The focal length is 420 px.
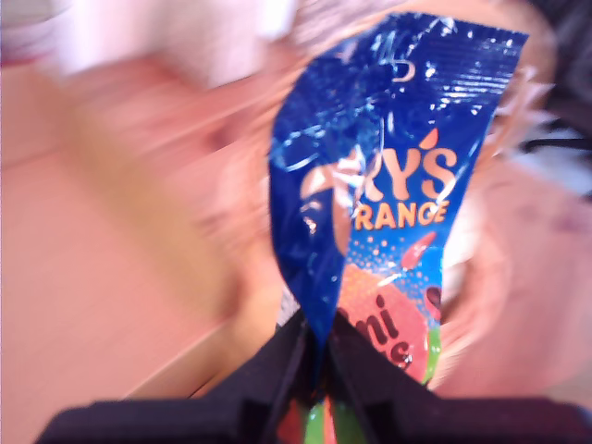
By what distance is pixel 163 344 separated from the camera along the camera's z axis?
0.819ft

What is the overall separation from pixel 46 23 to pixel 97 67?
0.175 metres

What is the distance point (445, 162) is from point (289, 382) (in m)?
0.081

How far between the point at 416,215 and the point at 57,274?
0.772 ft

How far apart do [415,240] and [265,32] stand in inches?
22.26

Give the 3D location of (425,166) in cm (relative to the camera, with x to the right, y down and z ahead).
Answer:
(3.8, -1.9, 12.8)

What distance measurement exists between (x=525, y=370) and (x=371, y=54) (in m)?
0.349

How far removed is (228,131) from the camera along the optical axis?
529 millimetres

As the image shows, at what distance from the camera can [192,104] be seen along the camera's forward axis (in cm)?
55.5

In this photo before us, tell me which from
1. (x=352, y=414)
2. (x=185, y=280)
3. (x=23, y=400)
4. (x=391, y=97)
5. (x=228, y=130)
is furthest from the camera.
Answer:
(x=228, y=130)

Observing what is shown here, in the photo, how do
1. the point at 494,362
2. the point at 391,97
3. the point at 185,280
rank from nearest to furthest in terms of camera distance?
the point at 391,97
the point at 185,280
the point at 494,362

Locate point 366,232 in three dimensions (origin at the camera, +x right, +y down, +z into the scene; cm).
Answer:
(2.0, 0.2, 12.9)

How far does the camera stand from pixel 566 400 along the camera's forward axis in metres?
0.352

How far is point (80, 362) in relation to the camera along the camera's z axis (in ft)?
0.766

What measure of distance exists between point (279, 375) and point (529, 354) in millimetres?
369

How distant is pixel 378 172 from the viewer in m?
0.126

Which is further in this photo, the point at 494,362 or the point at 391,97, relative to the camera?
the point at 494,362

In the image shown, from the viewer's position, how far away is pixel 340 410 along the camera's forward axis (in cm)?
9.8

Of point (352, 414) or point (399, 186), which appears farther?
point (399, 186)

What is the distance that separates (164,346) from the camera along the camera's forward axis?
249 millimetres

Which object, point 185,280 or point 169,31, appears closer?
point 185,280

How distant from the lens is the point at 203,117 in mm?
540

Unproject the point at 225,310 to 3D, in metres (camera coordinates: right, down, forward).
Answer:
(-0.050, 0.054, 0.274)
